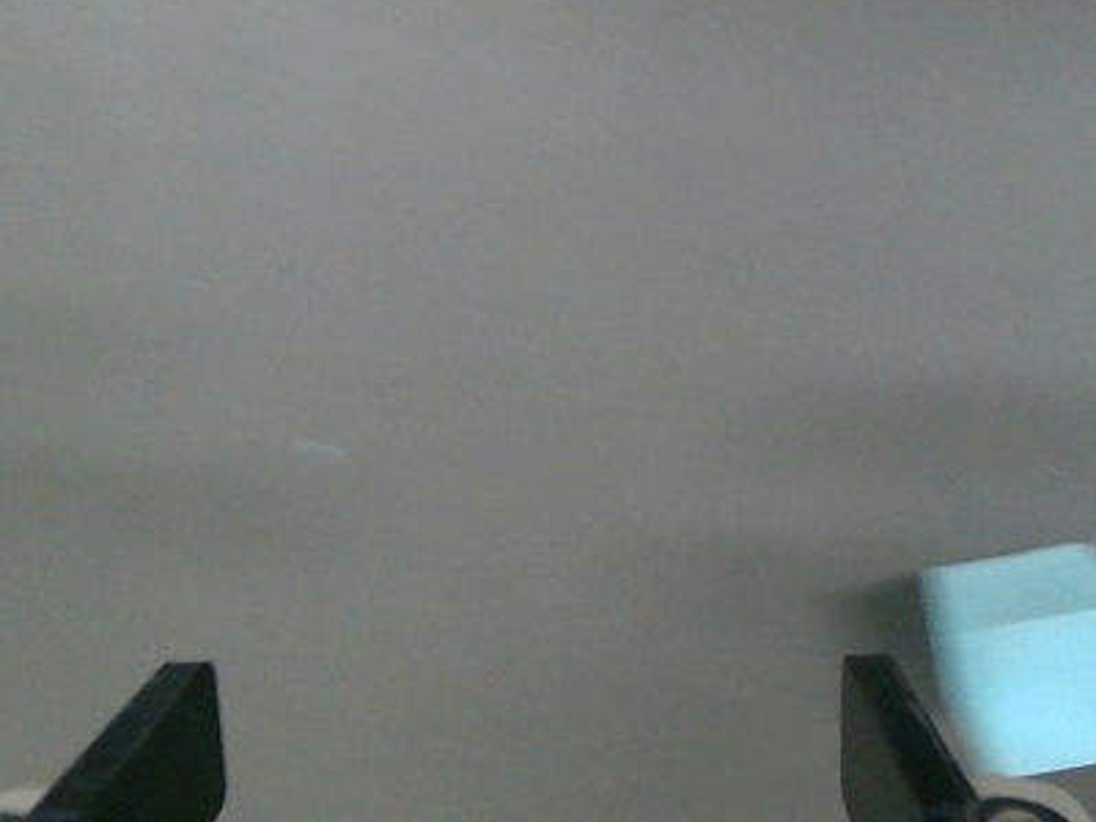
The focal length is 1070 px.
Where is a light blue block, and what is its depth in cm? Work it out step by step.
Location: (1047, 641)
Opposite edges: (1033, 550), (1069, 764)
Size in pixels = √((1069 − 1033)² + (764 − 550)²) = 217 px
True size ≈ 7.9 cm
Distance from the camera = focal length × true size / size in pixels = 1070 × 7.9 / 217 = 39.0 cm
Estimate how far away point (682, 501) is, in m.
0.430
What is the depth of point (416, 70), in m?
0.409
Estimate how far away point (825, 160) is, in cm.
40.5
